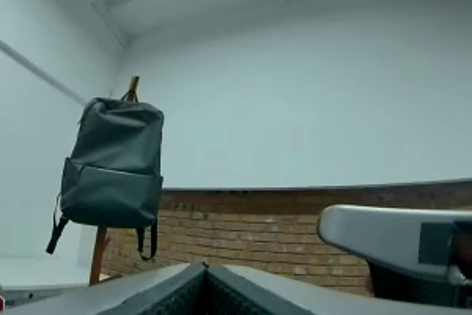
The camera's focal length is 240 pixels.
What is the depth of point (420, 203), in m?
1.08
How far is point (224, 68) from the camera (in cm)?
184.5
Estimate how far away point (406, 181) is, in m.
1.06
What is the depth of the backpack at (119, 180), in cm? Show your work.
Physical size ≈ 31.3 cm
Edges: (63, 169), (161, 188)
Apparent size = sqrt((161 - 63)^2 + (188 - 169)^2) = 100 px
Depth = focal length * physical size / apparent size = 240 * 31.3 / 100 = 75.1 cm
